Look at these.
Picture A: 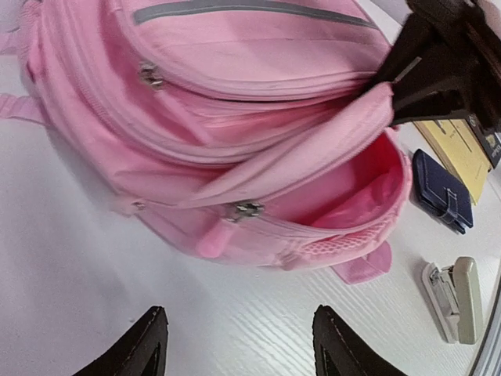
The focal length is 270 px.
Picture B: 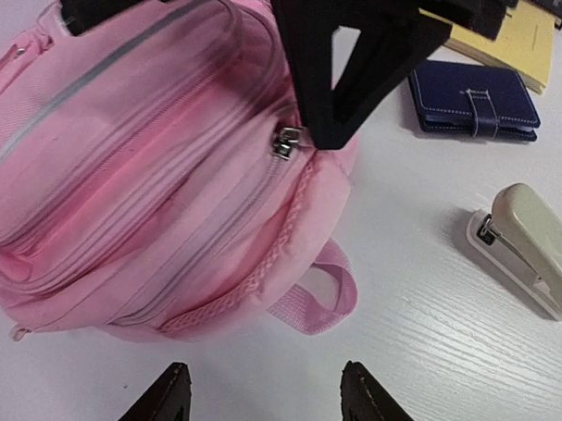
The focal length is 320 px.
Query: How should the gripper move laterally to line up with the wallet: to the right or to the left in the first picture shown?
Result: Right.
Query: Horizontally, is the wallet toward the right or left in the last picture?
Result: Right.
